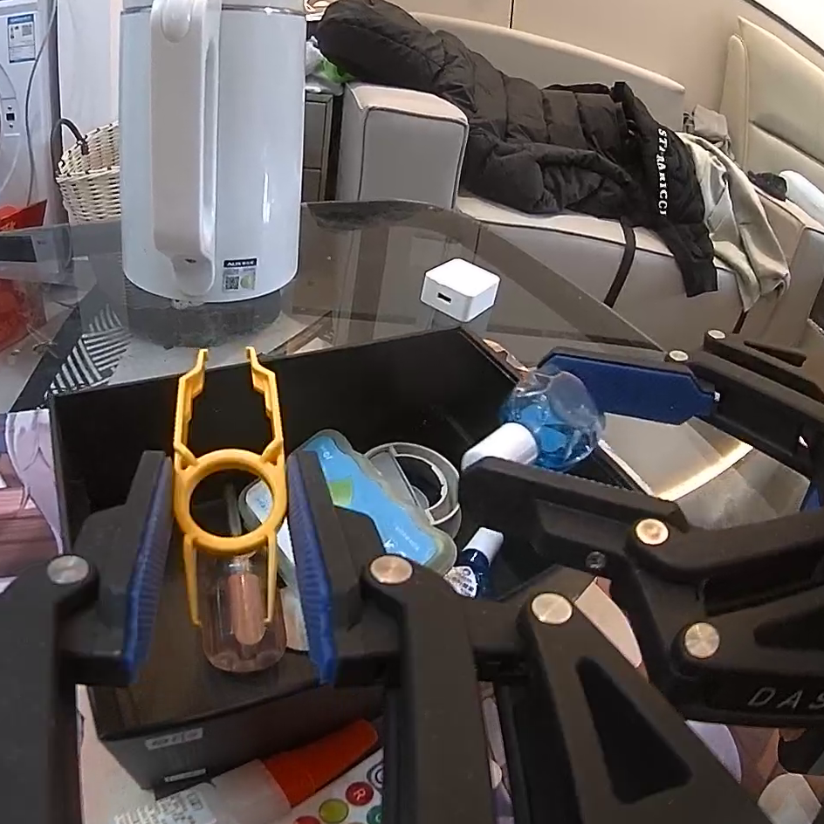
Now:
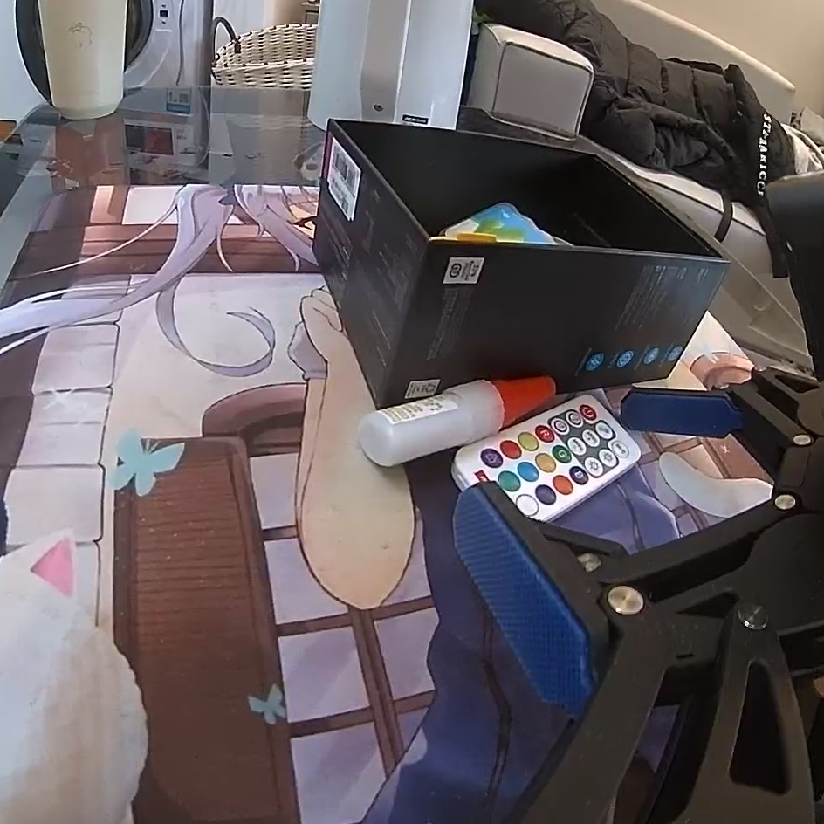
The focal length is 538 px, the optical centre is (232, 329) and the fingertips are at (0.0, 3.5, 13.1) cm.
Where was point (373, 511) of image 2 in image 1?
out of view
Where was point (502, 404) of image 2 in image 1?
[280, 790]
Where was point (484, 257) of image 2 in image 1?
[199, 726]
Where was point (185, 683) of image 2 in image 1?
out of view
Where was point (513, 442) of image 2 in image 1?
[311, 817]
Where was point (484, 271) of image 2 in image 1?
[208, 728]
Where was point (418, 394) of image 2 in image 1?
[181, 783]
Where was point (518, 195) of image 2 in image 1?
[350, 411]
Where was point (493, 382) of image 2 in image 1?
[269, 763]
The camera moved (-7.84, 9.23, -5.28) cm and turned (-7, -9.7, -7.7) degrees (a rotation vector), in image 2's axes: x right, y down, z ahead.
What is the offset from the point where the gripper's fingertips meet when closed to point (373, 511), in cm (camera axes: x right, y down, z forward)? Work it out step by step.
In image 1: out of view, so can't triangulate
Depth ≈ 16.1 cm
Right of the camera ≈ 4.5 cm
Down from the camera ≈ 5.8 cm
From the fingertips = (right, down, depth) − fingertips = (4.5, 5.8, 16.1) − (0.0, 3.5, 13.1) = (4.5, 2.3, 3.0) cm
Would closing now pinch that exact spot? no
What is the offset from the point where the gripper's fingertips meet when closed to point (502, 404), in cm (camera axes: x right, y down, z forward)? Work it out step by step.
In image 1: (280, 790)
Lens distortion: too large to triangulate
Depth ≈ 17.2 cm
Right of the camera ≈ 9.5 cm
Down from the camera ≈ 2.7 cm
From the fingertips = (right, down, depth) − fingertips = (9.5, 2.7, 17.2) − (0.0, 3.5, 13.1) = (9.5, -0.8, 4.1) cm
Would closing now pinch that exact spot? no
